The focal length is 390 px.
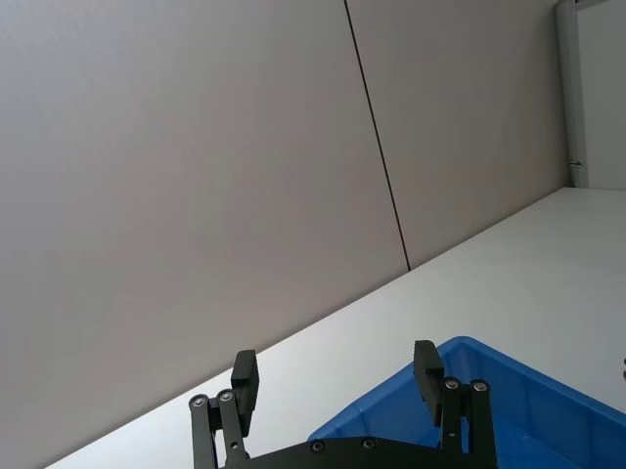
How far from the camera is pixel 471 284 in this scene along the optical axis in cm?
56.6

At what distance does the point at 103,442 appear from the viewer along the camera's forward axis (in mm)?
448

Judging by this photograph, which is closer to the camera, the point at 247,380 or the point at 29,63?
the point at 247,380

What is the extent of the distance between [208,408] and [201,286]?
35.2 centimetres

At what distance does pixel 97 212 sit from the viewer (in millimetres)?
419

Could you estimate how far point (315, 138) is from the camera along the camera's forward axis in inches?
21.01

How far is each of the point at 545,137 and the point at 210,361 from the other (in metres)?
0.720

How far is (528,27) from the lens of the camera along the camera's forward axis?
0.673 meters

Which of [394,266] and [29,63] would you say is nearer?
[29,63]

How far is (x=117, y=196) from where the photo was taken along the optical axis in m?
0.428

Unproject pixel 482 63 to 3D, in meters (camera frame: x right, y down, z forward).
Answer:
(0.283, -0.278, 0.643)

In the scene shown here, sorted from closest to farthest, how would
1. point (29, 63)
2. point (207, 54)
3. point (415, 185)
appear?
point (29, 63) < point (207, 54) < point (415, 185)

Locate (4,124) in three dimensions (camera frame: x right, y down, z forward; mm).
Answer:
(-309, -104, 381)

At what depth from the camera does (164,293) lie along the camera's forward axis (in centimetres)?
46.0

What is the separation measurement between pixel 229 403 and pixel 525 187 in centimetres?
75.4

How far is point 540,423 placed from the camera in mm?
297

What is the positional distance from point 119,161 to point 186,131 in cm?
8.2

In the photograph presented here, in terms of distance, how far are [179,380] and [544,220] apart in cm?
64.3

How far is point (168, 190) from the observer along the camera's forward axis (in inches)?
17.79

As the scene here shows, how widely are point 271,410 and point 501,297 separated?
335mm

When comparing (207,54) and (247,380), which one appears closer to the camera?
(247,380)

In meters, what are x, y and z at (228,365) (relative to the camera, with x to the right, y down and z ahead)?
(-0.115, 0.183, 0.514)

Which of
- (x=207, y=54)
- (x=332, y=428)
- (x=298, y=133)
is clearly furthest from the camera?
(x=298, y=133)
